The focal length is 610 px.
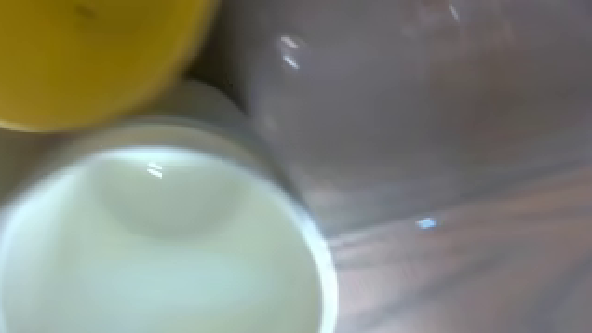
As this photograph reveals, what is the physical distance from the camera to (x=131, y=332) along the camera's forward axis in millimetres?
160

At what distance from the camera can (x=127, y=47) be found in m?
0.204

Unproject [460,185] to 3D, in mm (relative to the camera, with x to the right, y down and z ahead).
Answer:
(64, 8, 246)

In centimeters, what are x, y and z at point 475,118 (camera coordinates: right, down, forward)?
(6.7, -1.8, 23.8)

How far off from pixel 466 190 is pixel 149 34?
0.443 ft

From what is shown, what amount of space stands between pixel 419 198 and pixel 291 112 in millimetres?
63

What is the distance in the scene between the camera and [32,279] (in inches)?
5.53

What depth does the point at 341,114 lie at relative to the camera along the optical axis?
23.2 cm

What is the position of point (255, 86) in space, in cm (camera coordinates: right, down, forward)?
(-1.5, -2.9, 22.5)

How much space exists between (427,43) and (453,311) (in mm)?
114

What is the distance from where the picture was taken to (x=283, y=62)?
0.223 meters

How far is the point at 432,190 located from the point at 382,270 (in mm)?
39

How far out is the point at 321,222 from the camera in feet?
0.800

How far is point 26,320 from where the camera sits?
0.449 feet

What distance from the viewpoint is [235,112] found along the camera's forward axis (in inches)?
8.84

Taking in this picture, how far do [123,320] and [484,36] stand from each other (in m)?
0.160

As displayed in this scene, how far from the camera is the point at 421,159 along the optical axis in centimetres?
24.1

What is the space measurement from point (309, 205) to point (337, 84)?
0.048 m
